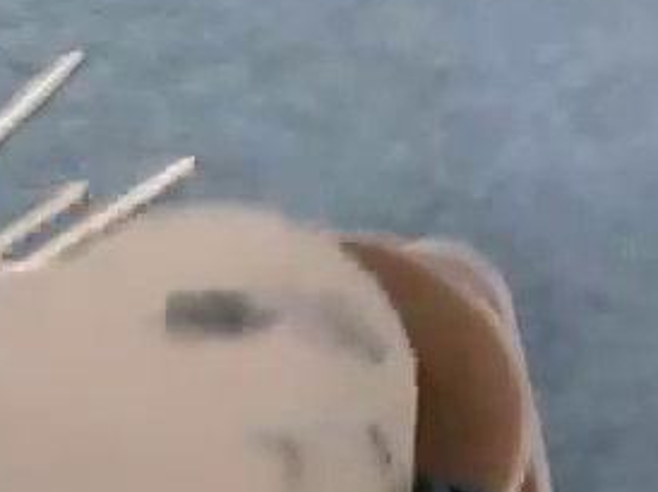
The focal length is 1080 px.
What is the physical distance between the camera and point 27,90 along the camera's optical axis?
0.412 m

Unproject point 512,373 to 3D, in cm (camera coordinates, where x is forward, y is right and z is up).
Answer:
(19.0, 3.2, -2.3)

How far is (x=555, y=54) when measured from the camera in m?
0.471

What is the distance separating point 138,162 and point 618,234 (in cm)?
18.8

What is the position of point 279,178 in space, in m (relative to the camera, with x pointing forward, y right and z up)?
(0.414, -0.018, 0.025)

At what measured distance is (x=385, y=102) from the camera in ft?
1.445

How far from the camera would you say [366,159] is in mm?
425

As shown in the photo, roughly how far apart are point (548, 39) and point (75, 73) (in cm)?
19.6

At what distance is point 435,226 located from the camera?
417 millimetres

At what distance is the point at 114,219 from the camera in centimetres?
39.2

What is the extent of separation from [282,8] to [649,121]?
16.3cm

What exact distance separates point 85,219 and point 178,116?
0.055 meters

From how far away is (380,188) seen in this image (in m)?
0.421

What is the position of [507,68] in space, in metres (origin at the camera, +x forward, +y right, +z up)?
(0.461, 0.076, 0.076)

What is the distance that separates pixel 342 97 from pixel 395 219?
5.7 centimetres

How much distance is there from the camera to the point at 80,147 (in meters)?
0.404

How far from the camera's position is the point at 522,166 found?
17.27 inches
